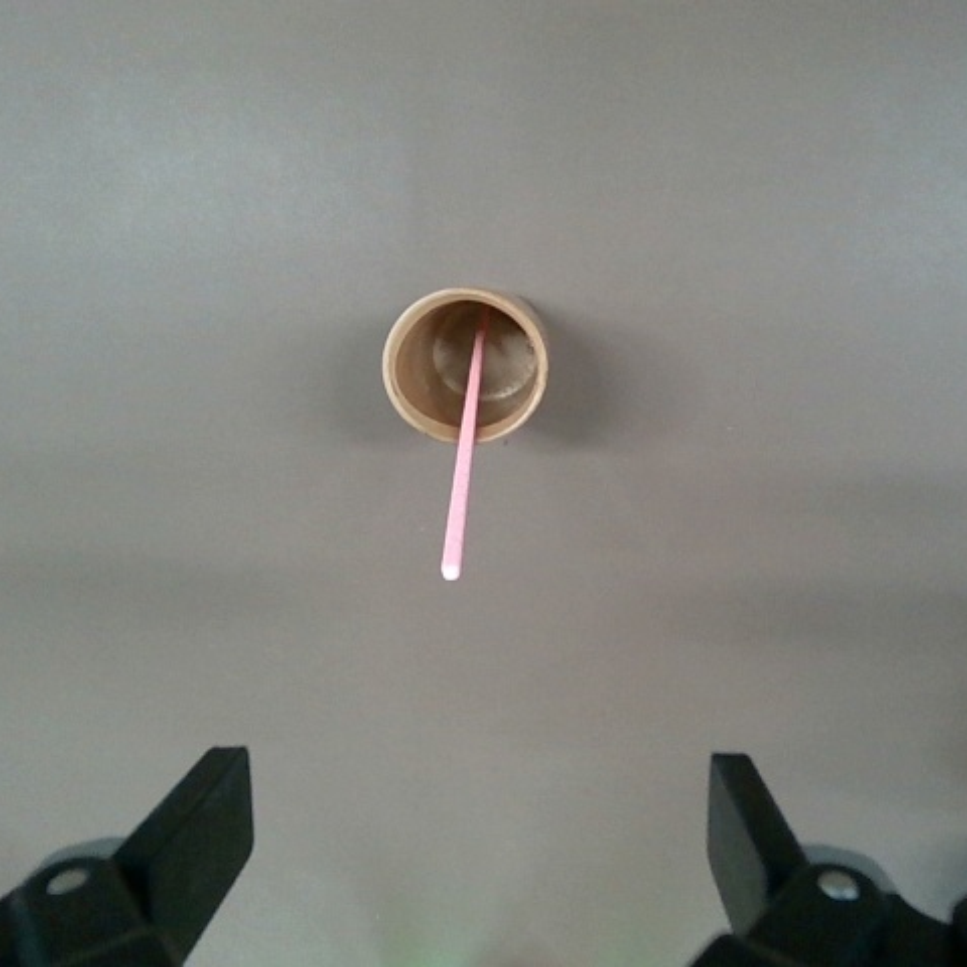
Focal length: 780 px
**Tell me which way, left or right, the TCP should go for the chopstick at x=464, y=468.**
left

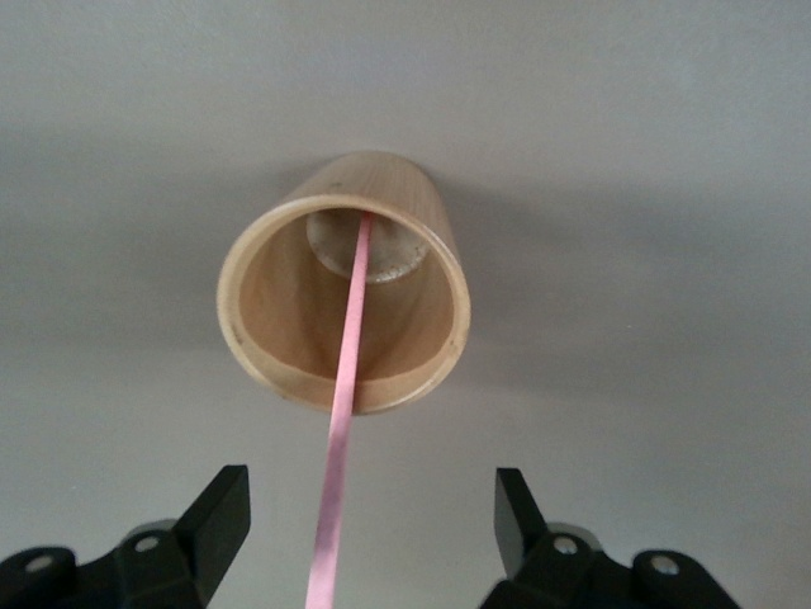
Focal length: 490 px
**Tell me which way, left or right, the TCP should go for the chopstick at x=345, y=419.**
left

